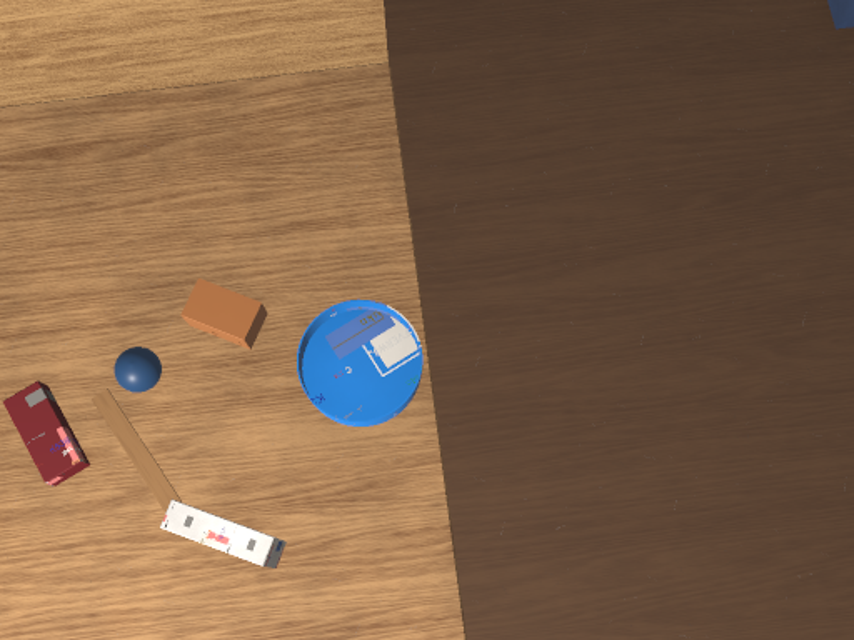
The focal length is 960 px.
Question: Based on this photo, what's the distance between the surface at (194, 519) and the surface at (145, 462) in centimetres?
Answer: 11 cm

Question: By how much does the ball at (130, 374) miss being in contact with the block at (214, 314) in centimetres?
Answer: 4 cm

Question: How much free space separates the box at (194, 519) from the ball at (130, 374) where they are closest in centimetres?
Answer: 11 cm

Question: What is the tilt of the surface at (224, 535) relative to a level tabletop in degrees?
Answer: 0 degrees

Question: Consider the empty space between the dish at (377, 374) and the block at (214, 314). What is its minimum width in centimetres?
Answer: 5 cm

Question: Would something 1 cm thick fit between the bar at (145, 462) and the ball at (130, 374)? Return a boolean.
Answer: True

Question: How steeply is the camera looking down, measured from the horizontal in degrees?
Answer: 74 degrees

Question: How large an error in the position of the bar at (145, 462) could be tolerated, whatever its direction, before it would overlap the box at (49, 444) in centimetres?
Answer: 3 cm

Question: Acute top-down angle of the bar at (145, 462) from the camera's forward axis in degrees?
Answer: 36 degrees

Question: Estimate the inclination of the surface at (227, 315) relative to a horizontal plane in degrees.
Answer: 0 degrees

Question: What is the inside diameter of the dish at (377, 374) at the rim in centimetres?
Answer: 11 cm

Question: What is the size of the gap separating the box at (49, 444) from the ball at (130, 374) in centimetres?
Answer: 6 cm

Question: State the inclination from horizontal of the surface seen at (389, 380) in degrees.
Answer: 0 degrees

